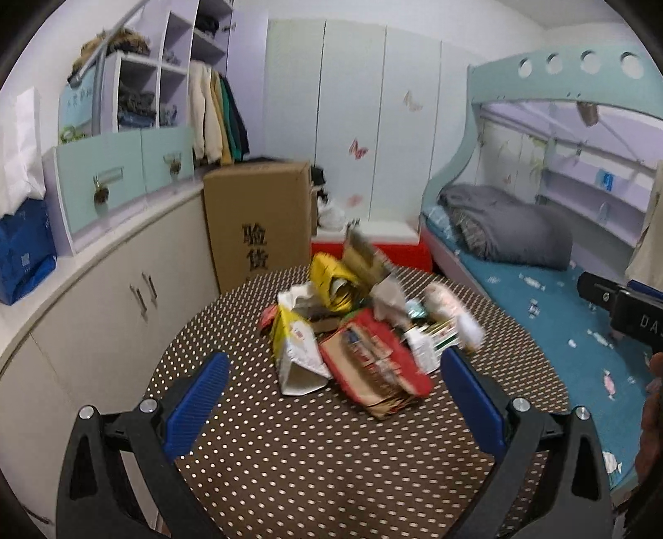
What's the distance from my viewpoint to the bunk bed at (540,290)?

96.6 cm

So how much further back is the tall cardboard box at (257,219) than the red flattened carton at (377,366), then?

79.4 cm

how far past the round brown polka-dot table at (315,470) is the yellow foil bag at (332,283), depth-wise

12.9 cm

Judging by depth only, is the spot at pixel (368,79) nearer to the viewer than the spot at pixel (257,451)? (Y/N)

N

Is the spot at pixel (356,366) nearer to the camera than the spot at pixel (246,69), or the other way round?

the spot at pixel (356,366)

Distance of the spot at pixel (448,368) from the lens?

10.1 cm

Taking 70 cm as the threshold, is the red-and-white storage bench at (410,257) beyond it from the camera? (Y/N)

Y

